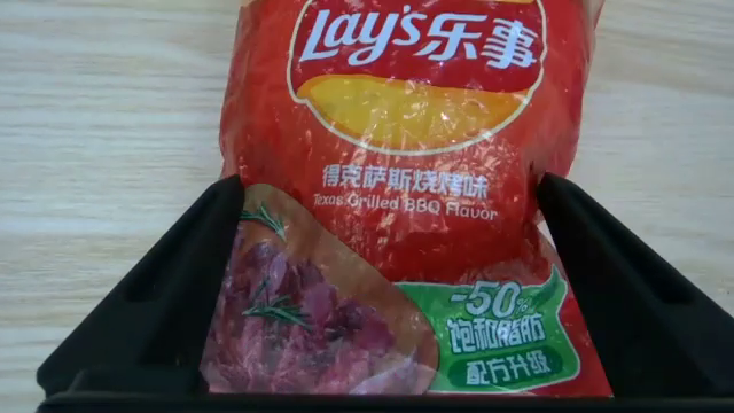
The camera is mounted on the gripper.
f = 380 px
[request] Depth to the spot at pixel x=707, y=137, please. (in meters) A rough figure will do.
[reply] About 0.21 meters
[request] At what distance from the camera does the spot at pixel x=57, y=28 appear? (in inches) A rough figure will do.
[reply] About 7 inches
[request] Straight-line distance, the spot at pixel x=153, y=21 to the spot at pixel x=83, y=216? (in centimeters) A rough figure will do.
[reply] About 10 centimeters
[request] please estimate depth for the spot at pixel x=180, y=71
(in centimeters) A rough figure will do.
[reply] About 18 centimeters
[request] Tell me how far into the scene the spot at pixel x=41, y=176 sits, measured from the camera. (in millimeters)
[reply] About 164 millimeters
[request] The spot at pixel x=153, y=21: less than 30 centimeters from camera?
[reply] Yep
